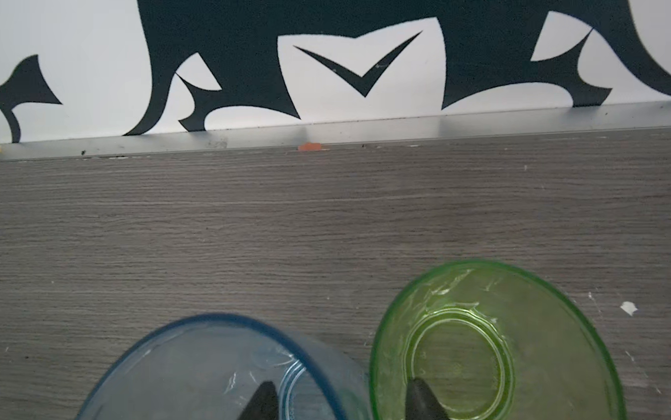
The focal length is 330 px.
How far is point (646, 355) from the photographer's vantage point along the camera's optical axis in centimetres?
18.2

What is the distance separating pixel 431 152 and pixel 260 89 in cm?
14.5

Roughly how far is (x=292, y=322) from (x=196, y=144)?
191 millimetres

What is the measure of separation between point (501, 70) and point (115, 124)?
1.152 feet

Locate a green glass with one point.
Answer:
(505, 367)

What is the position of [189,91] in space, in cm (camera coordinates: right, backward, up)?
(-12.3, -28.2, 9.4)

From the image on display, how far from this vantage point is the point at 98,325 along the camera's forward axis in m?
0.260

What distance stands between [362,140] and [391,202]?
6.3 cm

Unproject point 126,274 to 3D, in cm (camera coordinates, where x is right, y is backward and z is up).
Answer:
(-16.5, -26.9, -4.7)

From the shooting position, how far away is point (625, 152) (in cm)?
21.8

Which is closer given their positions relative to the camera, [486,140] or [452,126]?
[486,140]

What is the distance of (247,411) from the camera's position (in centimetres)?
8.0

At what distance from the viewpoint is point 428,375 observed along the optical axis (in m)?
0.200

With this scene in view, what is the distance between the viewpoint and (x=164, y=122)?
12.70 inches

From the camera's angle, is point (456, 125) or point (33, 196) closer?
point (456, 125)

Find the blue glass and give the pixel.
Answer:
(206, 419)

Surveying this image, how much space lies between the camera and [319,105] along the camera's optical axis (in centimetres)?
28.2

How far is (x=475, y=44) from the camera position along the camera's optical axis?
217 millimetres
